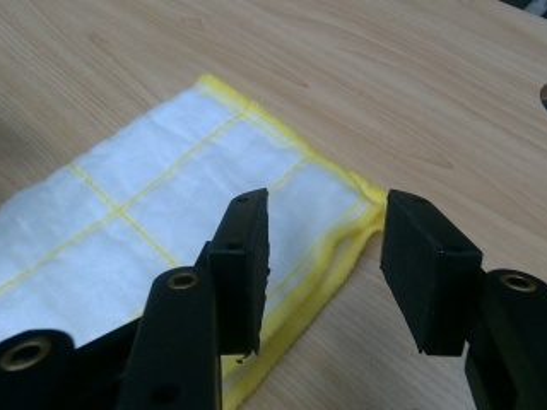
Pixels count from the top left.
### What depth does the camera see the cloth at (142, 212) at?
about 17.1 cm

### Depth to the spot at (69, 169), please.
about 18.8 cm

### What's the distance from my viewpoint to the spot at (281, 118)?
about 21.7 cm

### Tell me which of the spot at (137, 24) and the spot at (511, 251) sits nearer to the lens.
the spot at (511, 251)

### Give the depth of the spot at (419, 168) relative to the camera.
about 19.9 cm

